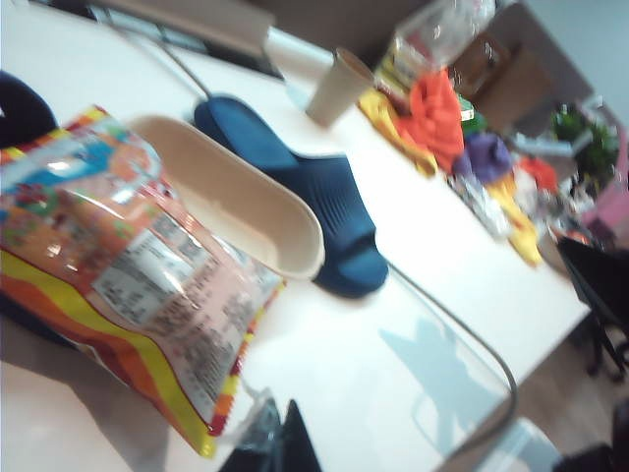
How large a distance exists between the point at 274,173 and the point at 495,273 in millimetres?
490

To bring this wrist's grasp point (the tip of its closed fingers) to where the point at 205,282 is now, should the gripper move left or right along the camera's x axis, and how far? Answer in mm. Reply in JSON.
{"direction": "left", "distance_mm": 53}

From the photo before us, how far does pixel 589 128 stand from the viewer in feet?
4.598

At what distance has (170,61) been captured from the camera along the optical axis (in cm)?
54.5

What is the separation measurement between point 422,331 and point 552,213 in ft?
2.805

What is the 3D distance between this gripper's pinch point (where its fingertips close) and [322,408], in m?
0.268

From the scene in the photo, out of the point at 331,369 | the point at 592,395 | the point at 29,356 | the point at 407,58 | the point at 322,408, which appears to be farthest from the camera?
the point at 592,395

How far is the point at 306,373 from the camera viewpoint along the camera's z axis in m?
0.358

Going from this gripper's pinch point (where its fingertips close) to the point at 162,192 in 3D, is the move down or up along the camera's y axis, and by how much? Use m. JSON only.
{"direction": "up", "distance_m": 0.062}

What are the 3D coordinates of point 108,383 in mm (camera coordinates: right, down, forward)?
(-124, 85, 260)

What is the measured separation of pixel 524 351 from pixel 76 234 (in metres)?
0.599

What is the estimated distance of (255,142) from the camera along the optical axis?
478 millimetres

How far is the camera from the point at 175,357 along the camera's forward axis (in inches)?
9.02

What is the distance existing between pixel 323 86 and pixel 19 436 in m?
0.582

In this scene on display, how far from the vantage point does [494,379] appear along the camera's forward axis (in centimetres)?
53.3

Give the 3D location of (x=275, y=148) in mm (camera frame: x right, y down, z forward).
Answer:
(-53, -98, 497)

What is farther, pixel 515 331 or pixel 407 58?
pixel 407 58

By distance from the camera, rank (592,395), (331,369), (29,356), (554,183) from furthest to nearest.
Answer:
1. (592,395)
2. (554,183)
3. (331,369)
4. (29,356)

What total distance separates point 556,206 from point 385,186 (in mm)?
740

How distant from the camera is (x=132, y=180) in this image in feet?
0.778

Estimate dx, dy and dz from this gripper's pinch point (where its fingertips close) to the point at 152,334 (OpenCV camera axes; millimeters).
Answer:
(-77, 11, 131)

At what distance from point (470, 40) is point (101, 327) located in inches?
37.59

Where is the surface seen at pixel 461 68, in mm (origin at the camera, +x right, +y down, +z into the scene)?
(310, -378, 1004)

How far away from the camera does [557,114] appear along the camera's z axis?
4.790ft

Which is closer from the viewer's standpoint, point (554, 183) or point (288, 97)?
point (288, 97)

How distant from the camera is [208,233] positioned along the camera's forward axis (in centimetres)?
25.2

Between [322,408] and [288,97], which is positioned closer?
[322,408]
